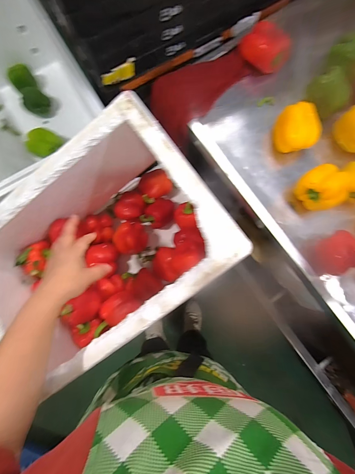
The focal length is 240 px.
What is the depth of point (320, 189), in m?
0.48
